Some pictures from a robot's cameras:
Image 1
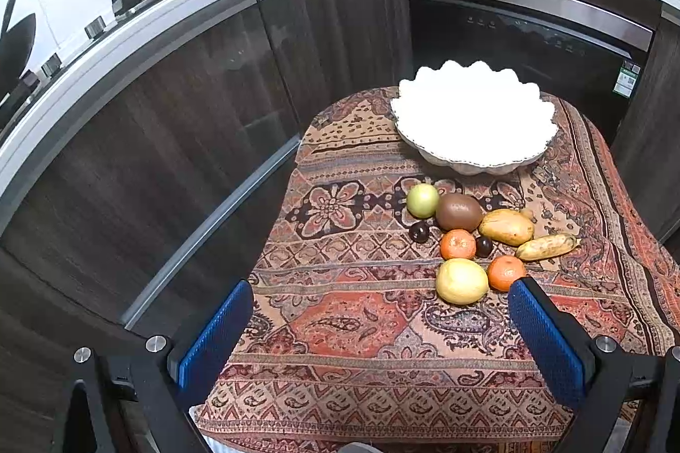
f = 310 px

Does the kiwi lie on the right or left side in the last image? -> right
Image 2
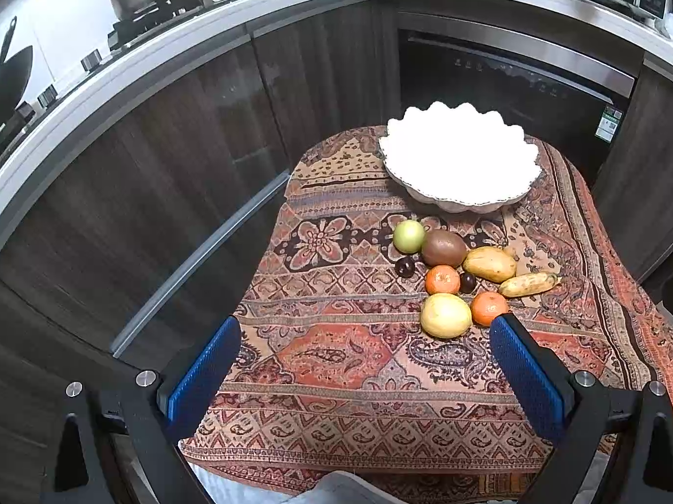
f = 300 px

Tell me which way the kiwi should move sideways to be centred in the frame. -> left
